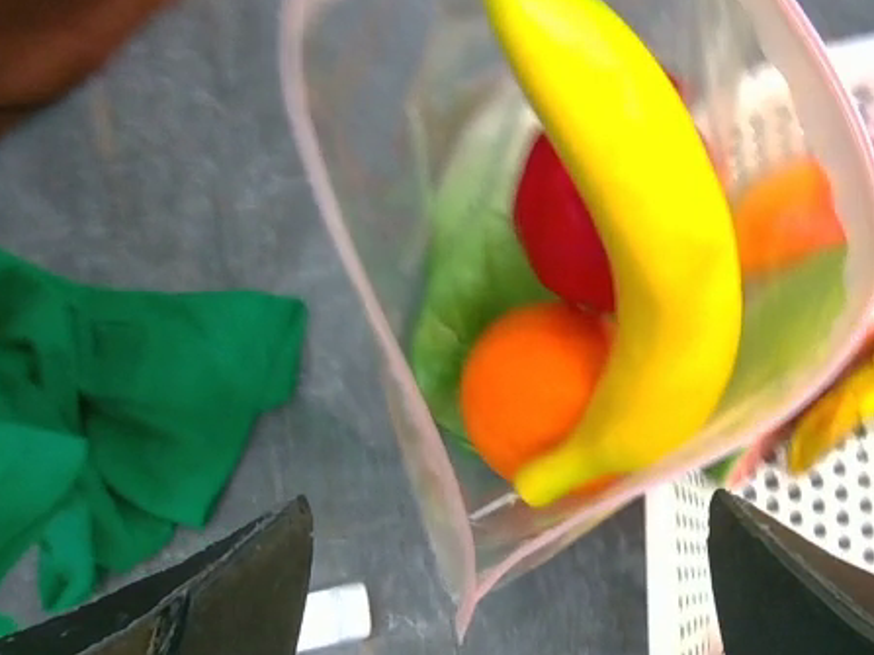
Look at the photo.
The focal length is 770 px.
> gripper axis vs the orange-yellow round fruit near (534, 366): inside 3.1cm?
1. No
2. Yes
1
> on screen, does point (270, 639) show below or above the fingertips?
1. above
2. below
2
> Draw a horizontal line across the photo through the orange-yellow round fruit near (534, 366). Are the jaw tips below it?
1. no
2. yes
2
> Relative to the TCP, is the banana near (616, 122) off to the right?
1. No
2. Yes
2
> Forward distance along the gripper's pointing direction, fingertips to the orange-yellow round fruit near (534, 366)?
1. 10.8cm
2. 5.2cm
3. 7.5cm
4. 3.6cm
1
